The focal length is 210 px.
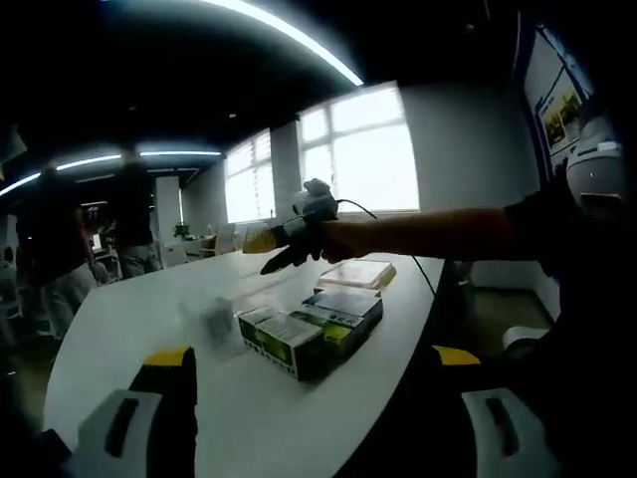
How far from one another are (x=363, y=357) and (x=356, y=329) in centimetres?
4.3

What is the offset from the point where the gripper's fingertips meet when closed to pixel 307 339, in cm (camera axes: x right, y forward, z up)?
(-0.7, 9.9, -4.7)

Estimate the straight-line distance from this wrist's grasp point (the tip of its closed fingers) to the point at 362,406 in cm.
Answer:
12.6

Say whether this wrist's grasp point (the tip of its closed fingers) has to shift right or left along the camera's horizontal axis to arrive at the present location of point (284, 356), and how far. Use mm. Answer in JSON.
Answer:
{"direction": "left", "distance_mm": 34}

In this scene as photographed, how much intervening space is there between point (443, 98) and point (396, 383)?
2.937m

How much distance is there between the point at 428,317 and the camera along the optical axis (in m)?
0.323

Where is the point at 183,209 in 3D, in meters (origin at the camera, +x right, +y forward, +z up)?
(-4.371, 5.911, 1.413)

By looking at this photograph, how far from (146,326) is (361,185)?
279.2 cm

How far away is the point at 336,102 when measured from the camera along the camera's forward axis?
2.602 meters

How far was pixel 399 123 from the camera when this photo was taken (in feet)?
7.114

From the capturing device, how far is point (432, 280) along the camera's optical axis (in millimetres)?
488

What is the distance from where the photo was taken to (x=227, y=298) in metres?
0.508

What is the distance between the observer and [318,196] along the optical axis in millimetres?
355

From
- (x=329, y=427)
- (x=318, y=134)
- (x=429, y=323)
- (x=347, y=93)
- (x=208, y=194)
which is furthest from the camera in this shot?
(x=208, y=194)

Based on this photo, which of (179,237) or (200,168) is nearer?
(179,237)

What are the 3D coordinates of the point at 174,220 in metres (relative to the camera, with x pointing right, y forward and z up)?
(-4.167, 5.189, 0.937)

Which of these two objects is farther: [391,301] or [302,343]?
[391,301]

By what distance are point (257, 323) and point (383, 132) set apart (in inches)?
111.02

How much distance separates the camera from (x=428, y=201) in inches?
86.17

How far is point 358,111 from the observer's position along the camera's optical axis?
8.017 feet

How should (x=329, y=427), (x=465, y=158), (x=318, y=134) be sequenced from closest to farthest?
(x=329, y=427)
(x=465, y=158)
(x=318, y=134)

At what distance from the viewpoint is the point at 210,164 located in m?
4.954

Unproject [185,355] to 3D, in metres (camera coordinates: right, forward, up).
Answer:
(-0.067, 0.084, -0.053)

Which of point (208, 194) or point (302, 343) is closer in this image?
point (302, 343)

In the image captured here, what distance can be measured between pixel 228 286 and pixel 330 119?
3049mm

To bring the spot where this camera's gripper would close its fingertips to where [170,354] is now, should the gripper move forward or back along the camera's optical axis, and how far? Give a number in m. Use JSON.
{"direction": "back", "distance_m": 0.043}

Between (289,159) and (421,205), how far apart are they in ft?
7.425
